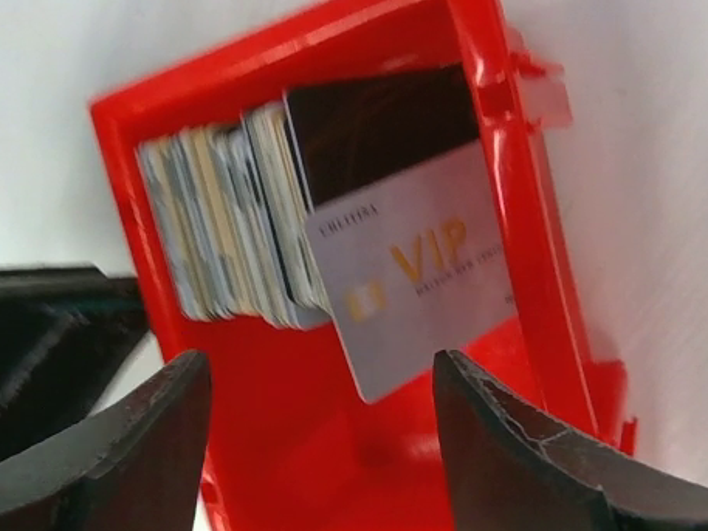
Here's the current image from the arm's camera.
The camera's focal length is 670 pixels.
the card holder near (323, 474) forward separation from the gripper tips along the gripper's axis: 0.021 metres
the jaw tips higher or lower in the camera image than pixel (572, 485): higher
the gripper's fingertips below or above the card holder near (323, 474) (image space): above
